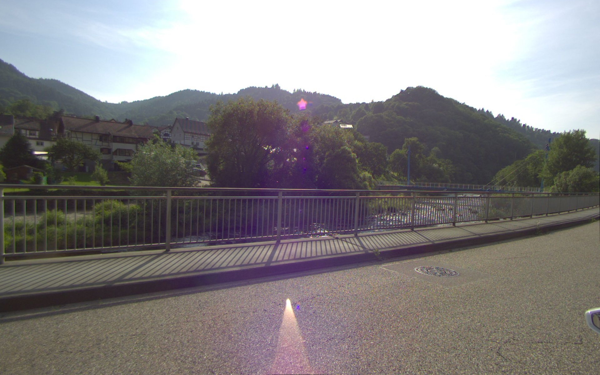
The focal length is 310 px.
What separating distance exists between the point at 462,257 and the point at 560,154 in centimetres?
8577

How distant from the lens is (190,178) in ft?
105

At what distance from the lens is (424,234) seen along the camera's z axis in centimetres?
866

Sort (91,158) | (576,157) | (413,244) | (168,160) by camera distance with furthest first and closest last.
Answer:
(576,157)
(91,158)
(168,160)
(413,244)

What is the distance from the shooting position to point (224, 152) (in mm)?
49603

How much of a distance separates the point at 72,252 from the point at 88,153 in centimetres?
3251

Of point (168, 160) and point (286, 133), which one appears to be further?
point (286, 133)

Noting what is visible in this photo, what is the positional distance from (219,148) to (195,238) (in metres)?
44.8

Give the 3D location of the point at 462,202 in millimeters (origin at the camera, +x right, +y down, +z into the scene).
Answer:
(5987, 452, 11506)

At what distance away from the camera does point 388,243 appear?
7339 millimetres

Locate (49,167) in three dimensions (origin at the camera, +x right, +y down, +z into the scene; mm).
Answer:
(-37113, -3094, 45100)

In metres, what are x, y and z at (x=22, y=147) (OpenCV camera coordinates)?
(-41.73, -6.01, 45.94)

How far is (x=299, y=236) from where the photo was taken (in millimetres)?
7650

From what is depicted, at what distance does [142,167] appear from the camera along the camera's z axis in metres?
29.9

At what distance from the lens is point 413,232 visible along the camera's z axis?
9.04 m

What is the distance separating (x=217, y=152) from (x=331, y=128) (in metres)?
21.7

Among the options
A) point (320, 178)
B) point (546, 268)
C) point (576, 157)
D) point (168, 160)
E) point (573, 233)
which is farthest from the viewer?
point (576, 157)

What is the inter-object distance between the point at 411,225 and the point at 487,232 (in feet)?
7.53

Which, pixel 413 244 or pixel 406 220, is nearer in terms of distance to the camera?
pixel 413 244

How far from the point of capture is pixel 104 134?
66.7 metres

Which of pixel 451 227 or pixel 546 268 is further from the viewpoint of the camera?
pixel 451 227

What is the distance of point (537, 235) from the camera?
34.4ft

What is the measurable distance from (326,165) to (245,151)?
534 inches
